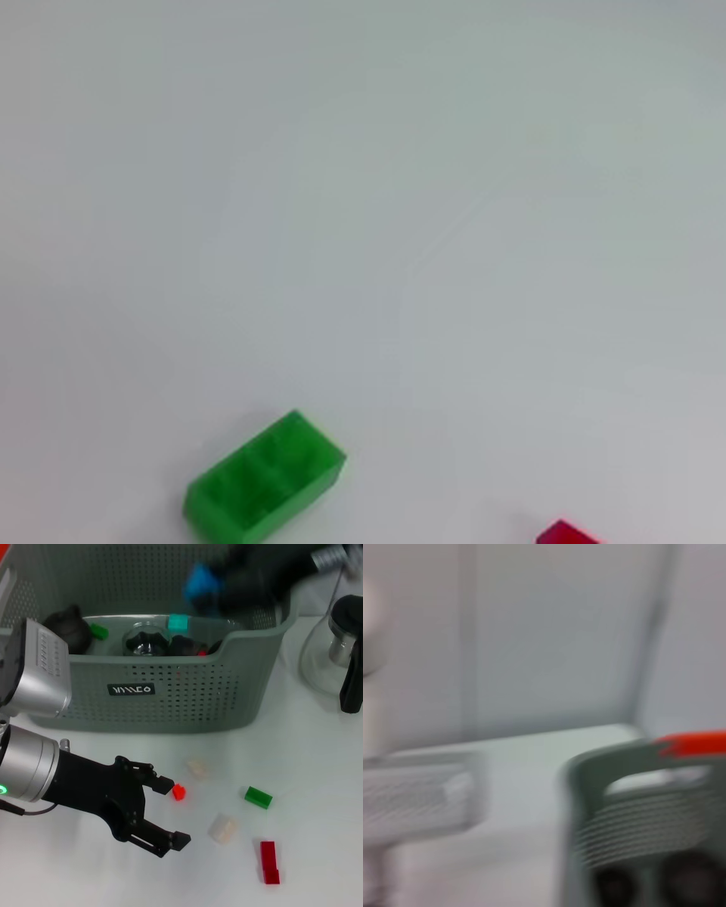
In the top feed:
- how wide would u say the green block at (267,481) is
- 0.7 in
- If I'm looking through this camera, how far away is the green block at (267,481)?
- 12.4 in
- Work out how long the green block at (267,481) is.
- 1.3 in
